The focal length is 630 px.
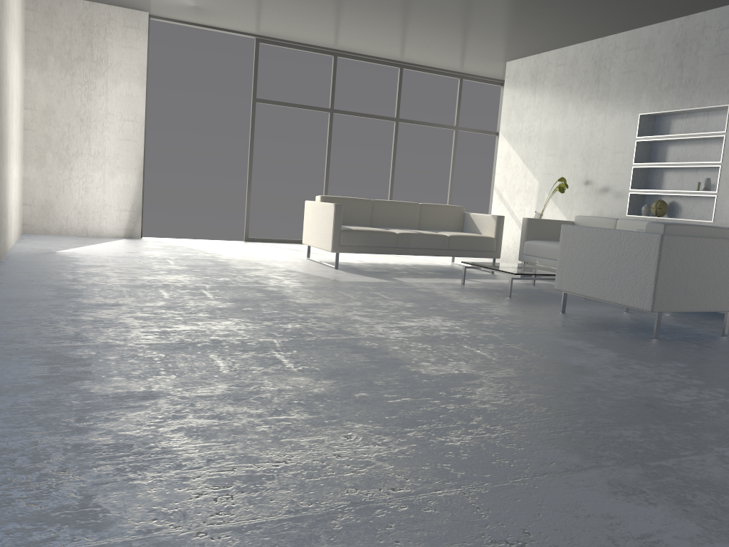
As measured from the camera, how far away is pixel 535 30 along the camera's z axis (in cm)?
648

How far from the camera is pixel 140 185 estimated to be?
23.5 feet

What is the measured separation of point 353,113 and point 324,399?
22.0ft

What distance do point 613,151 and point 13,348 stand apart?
18.9 feet

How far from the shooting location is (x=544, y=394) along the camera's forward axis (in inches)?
91.4

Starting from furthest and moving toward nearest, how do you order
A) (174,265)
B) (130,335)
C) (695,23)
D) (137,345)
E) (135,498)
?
1. (695,23)
2. (174,265)
3. (130,335)
4. (137,345)
5. (135,498)

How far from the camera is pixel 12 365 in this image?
217 cm

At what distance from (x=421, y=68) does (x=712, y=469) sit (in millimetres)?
7645

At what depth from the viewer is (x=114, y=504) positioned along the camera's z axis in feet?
4.27

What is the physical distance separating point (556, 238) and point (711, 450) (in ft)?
15.7

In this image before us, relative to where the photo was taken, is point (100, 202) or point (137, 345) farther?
point (100, 202)

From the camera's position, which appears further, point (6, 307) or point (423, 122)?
point (423, 122)

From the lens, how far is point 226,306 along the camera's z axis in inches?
140

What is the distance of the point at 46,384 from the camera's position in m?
2.00

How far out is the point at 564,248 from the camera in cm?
415

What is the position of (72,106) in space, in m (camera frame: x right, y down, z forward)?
(-3.13, -1.79, 6.77)

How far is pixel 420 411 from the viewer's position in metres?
2.03

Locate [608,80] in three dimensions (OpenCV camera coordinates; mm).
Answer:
(2497, -1979, 6465)

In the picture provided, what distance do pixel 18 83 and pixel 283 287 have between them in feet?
11.5

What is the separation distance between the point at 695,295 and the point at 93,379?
3.22m

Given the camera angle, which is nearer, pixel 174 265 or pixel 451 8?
pixel 174 265

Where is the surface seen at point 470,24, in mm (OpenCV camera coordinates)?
(1081, -2543, 6453)

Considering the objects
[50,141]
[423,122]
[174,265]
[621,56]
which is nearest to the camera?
[174,265]
